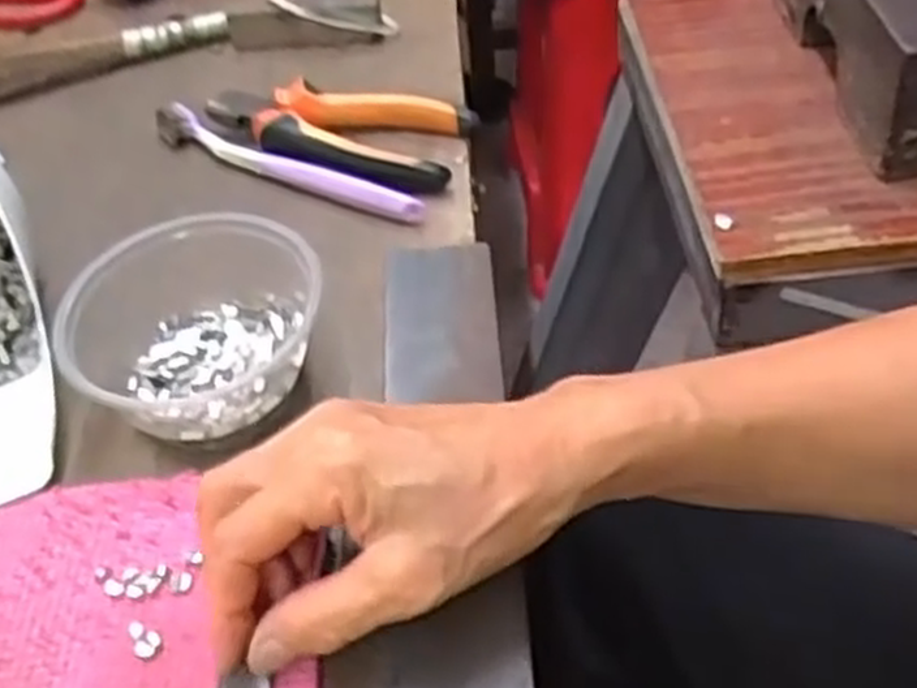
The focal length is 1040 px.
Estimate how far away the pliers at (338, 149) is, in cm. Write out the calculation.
Edge pixels: (207, 101), (443, 192)
True size parallel to the image plane ≈ 13.7 cm
Size in the image = √((443 − 207)² + (192 − 101)²) = 253 px
Distance = focal length × true size ÷ size in the image = 1040 × 13.7 ÷ 253 = 56.3 cm
